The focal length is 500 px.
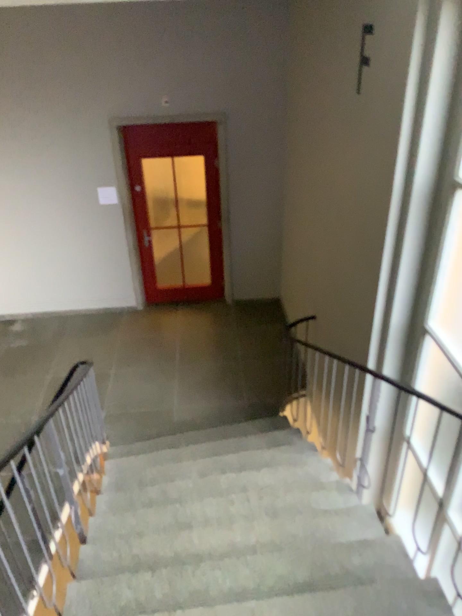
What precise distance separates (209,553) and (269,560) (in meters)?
0.31

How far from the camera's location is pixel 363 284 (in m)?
3.46

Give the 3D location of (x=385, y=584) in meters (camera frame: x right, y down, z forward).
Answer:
(0.67, 1.22, 2.16)

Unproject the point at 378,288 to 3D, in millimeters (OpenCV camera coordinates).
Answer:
(901, -77, 3066)

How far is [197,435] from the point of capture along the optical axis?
14.3ft

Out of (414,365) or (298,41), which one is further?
(298,41)

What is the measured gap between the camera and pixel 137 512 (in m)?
3.02

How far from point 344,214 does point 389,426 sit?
5.03 feet

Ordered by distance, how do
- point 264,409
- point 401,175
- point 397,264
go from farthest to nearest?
1. point 264,409
2. point 397,264
3. point 401,175

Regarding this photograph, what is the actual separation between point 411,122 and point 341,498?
6.99ft

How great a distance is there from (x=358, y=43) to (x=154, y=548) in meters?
3.20

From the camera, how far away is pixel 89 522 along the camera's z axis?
296 centimetres

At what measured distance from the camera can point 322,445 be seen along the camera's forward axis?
395 centimetres

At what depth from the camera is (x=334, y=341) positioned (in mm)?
4137

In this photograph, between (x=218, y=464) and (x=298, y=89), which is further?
(x=298, y=89)

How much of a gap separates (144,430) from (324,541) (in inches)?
93.6

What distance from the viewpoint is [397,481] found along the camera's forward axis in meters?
3.33

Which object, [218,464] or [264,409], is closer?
[218,464]

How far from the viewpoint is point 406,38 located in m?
2.44

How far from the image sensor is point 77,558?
102 inches

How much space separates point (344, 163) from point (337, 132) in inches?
11.7

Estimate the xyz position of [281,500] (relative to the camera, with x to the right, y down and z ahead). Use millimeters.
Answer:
(307, 1185, 2994)

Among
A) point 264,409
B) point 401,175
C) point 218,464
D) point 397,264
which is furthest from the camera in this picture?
point 264,409
